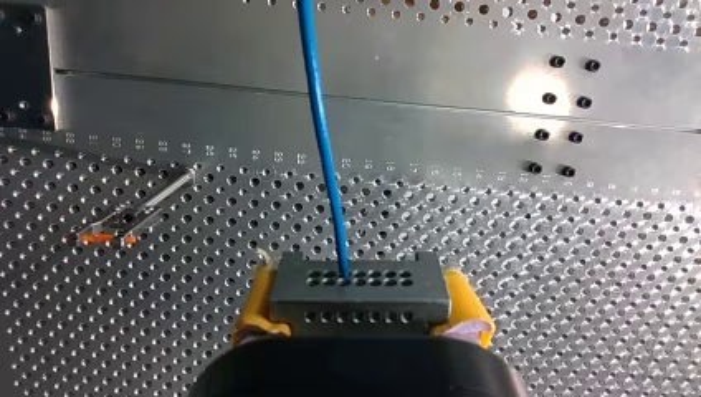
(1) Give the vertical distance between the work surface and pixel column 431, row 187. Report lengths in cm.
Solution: ~0.0 cm.
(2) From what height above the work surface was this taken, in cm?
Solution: ~43.3 cm.
